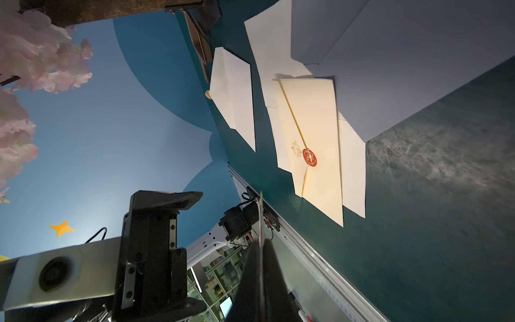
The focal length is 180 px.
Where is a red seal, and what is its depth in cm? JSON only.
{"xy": [310, 159], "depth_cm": 28.2}
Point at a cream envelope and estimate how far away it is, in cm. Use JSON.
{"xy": [304, 97], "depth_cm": 23.7}
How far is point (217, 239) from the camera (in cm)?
54.2
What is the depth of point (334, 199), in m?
0.276
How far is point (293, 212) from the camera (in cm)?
43.5
